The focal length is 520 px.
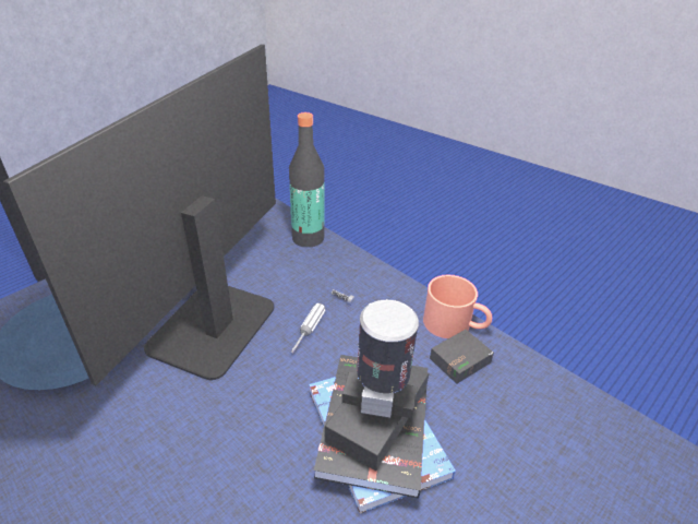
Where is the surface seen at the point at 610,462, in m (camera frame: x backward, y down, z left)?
(-0.795, 0.300, -0.391)

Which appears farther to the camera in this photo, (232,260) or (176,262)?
(232,260)

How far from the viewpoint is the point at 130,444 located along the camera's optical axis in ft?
2.57

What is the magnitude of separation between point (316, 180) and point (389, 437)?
0.57m

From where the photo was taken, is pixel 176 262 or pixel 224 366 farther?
pixel 224 366

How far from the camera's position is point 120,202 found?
66.3 centimetres

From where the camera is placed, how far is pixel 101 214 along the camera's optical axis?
63.8cm

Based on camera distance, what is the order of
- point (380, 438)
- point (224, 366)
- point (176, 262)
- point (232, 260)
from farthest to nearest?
point (232, 260), point (224, 366), point (176, 262), point (380, 438)

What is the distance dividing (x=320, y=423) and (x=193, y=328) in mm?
313

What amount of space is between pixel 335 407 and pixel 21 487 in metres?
0.47

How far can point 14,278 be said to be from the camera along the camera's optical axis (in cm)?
238.1

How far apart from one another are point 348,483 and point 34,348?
624 mm

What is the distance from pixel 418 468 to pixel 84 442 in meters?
0.51

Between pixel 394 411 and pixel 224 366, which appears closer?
pixel 394 411

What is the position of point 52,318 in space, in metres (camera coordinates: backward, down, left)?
(-0.983, 0.109, 0.576)

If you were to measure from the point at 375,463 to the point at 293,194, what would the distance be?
0.61 metres

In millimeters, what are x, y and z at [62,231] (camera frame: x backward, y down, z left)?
(-588, -35, 333)

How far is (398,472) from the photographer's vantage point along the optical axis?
72.1 centimetres

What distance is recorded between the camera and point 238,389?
0.87 meters

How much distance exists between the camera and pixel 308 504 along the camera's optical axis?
724 millimetres

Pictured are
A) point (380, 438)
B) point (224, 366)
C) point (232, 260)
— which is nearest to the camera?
point (380, 438)

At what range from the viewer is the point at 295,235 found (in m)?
1.19

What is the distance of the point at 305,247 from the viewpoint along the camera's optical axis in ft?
3.91
